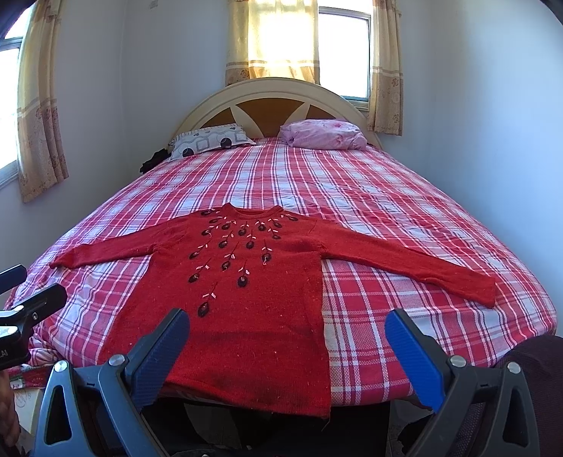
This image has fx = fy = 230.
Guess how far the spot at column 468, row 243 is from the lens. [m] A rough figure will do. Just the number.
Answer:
0.5
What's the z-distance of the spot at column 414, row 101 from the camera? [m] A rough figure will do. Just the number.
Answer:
1.7
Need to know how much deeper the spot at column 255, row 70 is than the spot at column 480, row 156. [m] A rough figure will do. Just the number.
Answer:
0.4
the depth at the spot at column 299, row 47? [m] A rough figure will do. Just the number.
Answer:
1.5
